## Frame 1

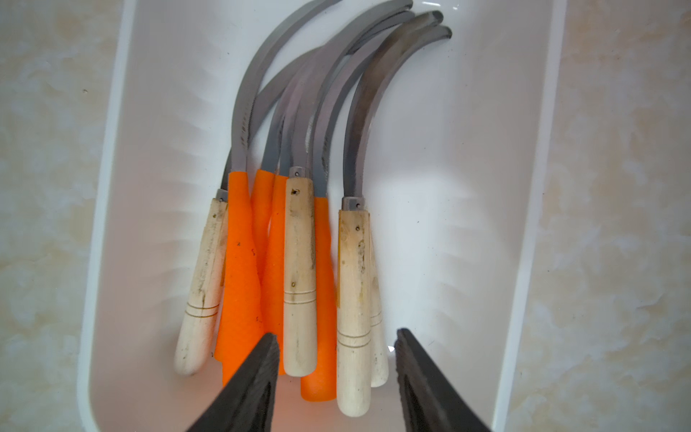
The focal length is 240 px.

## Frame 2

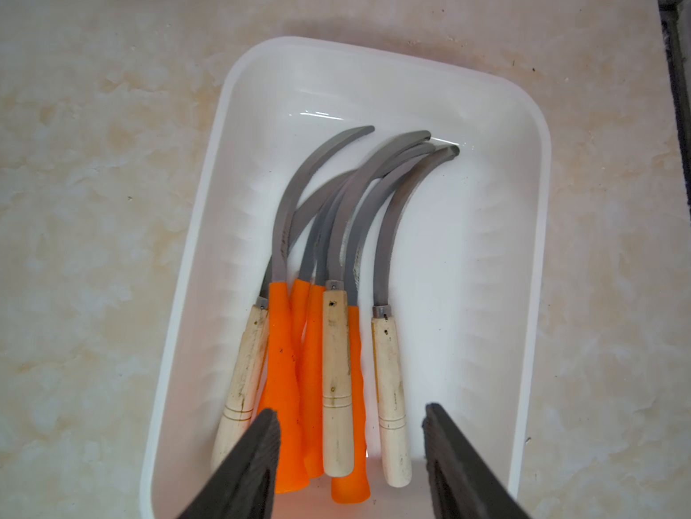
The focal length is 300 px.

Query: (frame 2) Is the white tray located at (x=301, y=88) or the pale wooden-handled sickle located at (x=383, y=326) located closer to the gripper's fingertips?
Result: The pale wooden-handled sickle
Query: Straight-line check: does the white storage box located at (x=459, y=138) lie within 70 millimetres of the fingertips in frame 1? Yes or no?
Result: No
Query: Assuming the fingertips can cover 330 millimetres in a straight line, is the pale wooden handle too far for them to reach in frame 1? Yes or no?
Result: No
